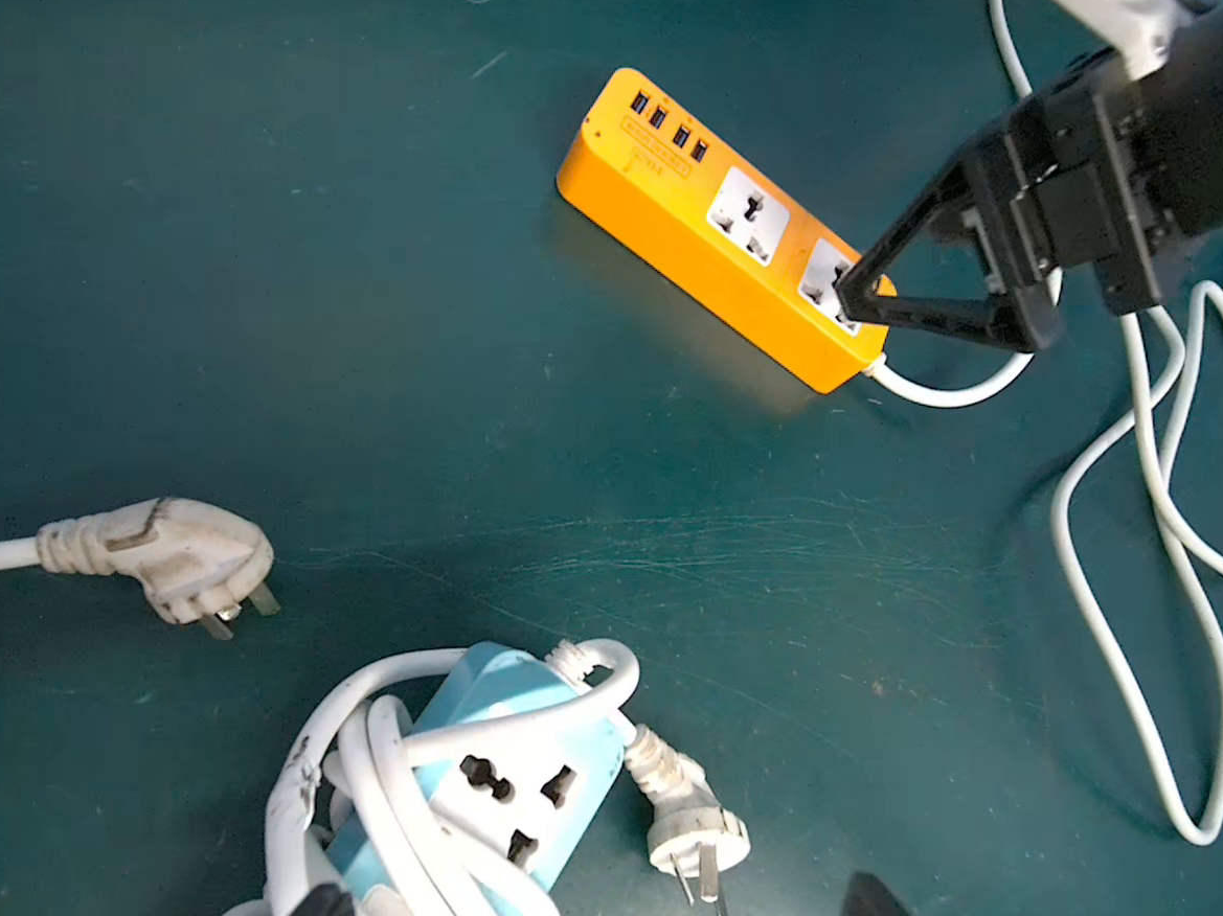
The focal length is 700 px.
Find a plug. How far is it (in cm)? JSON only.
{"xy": [191, 550], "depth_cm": 19.1}
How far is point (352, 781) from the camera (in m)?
0.16
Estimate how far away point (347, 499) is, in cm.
24.1
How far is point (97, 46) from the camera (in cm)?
24.5
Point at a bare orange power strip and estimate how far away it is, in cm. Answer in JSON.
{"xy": [673, 192], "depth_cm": 28.1}
